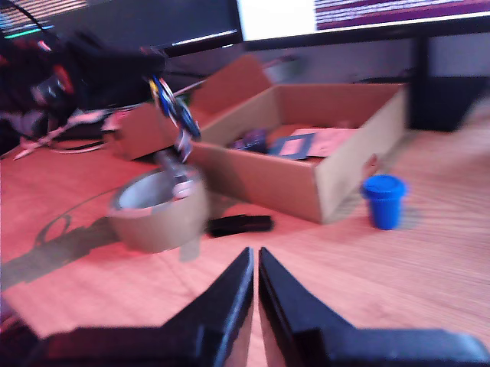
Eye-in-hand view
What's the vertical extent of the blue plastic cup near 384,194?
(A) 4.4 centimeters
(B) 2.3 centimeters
(A) 4.4 centimeters

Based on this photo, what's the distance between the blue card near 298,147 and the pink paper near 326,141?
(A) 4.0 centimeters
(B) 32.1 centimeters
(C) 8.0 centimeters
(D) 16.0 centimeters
(A) 4.0 centimeters

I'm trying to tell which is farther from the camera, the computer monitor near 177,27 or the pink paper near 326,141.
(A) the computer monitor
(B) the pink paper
(A) the computer monitor

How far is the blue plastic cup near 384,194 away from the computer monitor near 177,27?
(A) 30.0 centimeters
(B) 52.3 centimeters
(B) 52.3 centimeters

